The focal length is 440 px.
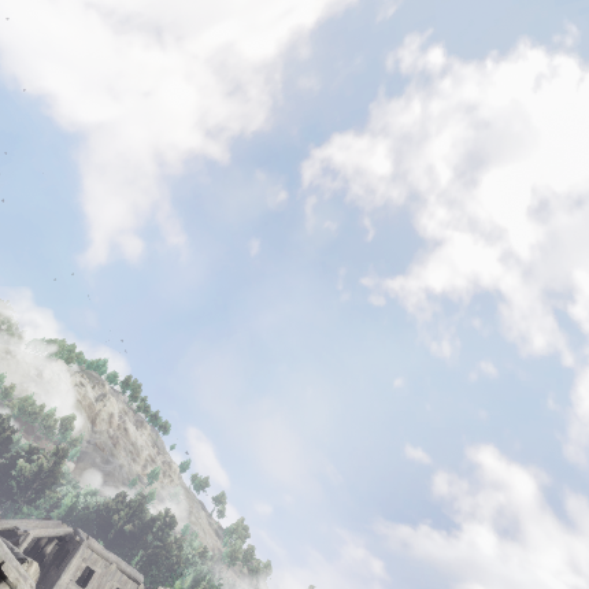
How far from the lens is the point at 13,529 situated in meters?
27.6

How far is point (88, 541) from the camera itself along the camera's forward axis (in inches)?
1035

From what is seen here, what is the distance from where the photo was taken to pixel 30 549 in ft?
97.9

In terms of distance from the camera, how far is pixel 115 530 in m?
76.0

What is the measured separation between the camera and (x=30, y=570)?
10.1 meters

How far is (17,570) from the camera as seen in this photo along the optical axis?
982 cm

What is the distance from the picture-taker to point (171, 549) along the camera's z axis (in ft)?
253

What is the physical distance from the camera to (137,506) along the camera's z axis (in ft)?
262

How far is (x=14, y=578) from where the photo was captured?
9547mm
